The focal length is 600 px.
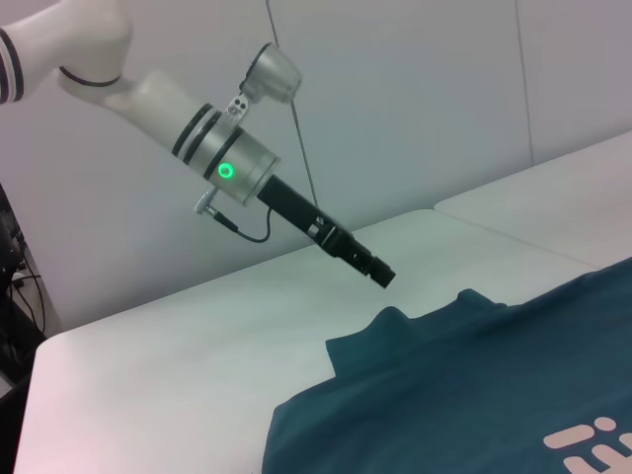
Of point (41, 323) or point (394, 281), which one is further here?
point (41, 323)

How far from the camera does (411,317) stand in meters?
0.63

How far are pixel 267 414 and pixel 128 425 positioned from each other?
0.14 meters

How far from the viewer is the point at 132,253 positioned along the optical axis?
2.810ft

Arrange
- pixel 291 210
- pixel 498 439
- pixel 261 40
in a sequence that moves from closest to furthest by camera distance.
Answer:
pixel 498 439 < pixel 291 210 < pixel 261 40

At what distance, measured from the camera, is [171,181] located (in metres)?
0.85

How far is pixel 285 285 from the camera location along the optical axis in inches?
31.16

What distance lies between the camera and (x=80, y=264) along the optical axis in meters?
0.84

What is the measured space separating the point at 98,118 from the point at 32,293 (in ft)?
4.53

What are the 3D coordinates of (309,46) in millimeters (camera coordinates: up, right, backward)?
(274, -18, -854)

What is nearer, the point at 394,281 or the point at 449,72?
the point at 394,281

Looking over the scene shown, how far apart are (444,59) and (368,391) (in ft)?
1.97

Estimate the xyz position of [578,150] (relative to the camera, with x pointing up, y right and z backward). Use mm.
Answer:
(154, 445, -1049)

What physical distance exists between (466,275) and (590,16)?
0.57m

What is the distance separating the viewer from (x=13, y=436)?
2.300ft

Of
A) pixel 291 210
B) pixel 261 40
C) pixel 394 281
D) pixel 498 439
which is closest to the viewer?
pixel 498 439

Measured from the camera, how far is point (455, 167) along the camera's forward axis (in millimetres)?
984

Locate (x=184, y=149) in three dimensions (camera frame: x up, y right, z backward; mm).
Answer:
(80, -123, -537)

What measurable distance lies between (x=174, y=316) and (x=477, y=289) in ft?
1.28

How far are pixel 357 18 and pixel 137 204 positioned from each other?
0.41 meters

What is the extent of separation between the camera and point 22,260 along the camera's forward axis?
160.0cm

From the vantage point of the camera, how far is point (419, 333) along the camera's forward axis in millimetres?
592

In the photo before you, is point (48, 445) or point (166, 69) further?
point (166, 69)
